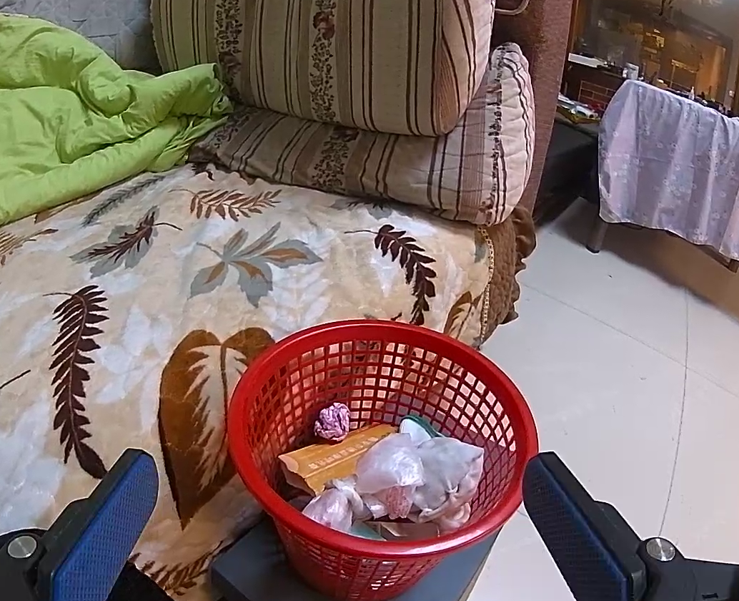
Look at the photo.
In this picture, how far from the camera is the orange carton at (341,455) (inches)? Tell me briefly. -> About 13.6 inches.
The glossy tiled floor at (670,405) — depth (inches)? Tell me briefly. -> About 37.1 inches from the camera.
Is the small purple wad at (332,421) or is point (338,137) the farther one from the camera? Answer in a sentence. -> It's point (338,137).
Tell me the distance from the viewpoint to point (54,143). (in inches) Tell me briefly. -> 25.1 inches, roughly.
